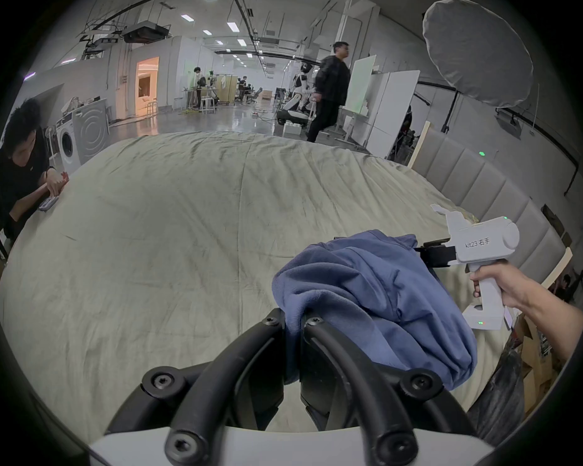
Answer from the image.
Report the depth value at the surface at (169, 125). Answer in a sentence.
The range from the camera to the surface at (169, 125) is 2.92 meters.

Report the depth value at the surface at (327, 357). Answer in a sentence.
The range from the camera to the surface at (327, 357) is 0.06 meters.

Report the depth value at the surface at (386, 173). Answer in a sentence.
The range from the camera to the surface at (386, 173) is 0.74 meters.

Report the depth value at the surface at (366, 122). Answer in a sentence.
The range from the camera to the surface at (366, 122) is 3.05 meters.

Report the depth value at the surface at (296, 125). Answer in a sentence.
The range from the camera to the surface at (296, 125) is 2.94 meters.

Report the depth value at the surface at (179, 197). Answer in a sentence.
The range from the camera to the surface at (179, 197) is 0.33 meters.

